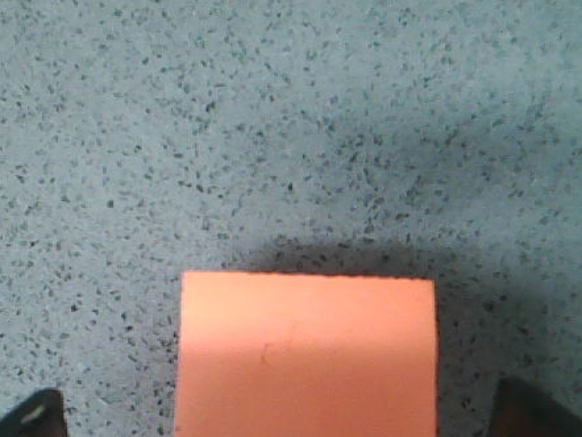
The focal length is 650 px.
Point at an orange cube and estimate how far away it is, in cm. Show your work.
Pixel: (306, 428)
Endpoints: (176, 412), (435, 421)
Size in the image = √((435 − 176)² + (421 − 412)²) = 259 px
Actual size ≈ 5.9 cm
Depth = focal length × actual size / size in the image = 650 × 5.9 / 259 = 14.8 cm
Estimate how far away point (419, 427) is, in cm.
14.8
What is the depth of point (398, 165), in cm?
22.2
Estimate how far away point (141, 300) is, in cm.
21.1
